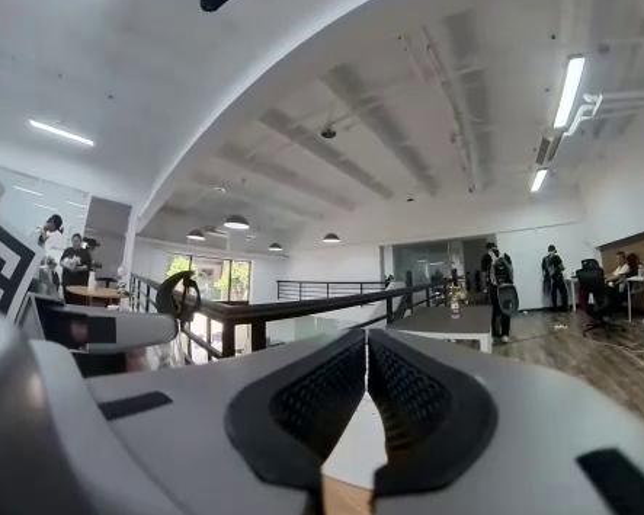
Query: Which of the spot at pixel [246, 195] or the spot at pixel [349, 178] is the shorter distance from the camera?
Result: spot at pixel [349, 178]
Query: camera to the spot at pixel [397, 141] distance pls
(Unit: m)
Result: 3.61
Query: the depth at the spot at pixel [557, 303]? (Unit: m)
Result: 3.50
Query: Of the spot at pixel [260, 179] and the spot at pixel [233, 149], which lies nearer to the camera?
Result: spot at pixel [233, 149]
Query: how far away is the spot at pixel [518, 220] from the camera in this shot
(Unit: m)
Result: 4.26
